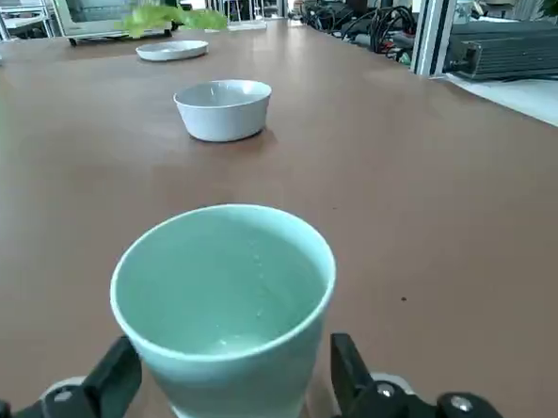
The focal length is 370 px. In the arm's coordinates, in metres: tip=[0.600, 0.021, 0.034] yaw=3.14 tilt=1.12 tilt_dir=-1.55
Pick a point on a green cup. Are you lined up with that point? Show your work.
Green cup: pixel (224, 305)
Spot straight below the gripper: (240, 355)
Offset right in the picture ≈ -0.008 m
Offset up in the picture ≈ 0.020 m
Picture right, in the arm's axes = (cos(yaw), sin(yaw)) = (cos(3.14), sin(3.14)) = (-1.000, 0.002)
Picture up, in the arm's axes = (-sin(yaw), cos(yaw)) = (-0.002, -1.000)
Move = offset right × picture right + offset up × picture up = -0.008 × (-1.000, 0.002) + 0.020 × (-0.002, -1.000) = (0.008, -0.020) m
Target = tip + move = (0.600, 0.021) + (0.008, -0.020) = (0.608, 0.001) m
Length of the move = √(0.008² + (-0.020)²) = 0.022 m
Lined up (within 0.02 m)? 0.022 ≥ 0.02, so no
